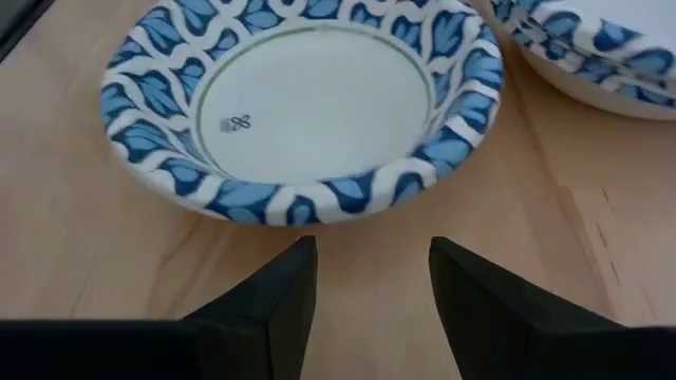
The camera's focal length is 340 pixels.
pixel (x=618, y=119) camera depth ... 18.8 cm
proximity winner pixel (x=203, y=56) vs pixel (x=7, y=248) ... pixel (x=7, y=248)
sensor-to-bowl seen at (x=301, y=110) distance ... 18.9 cm
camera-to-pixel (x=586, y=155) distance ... 17.5 cm
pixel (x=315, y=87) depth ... 19.9 cm
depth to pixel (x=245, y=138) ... 17.9 cm
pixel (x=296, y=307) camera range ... 7.7 cm
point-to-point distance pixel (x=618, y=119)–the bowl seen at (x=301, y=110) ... 17.5 cm
